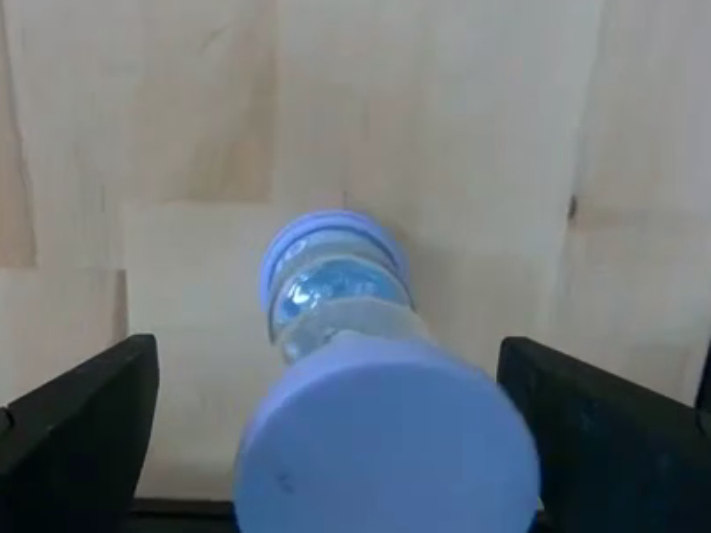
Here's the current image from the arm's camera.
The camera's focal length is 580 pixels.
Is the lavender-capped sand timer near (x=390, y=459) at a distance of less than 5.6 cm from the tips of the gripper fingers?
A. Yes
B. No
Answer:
A.
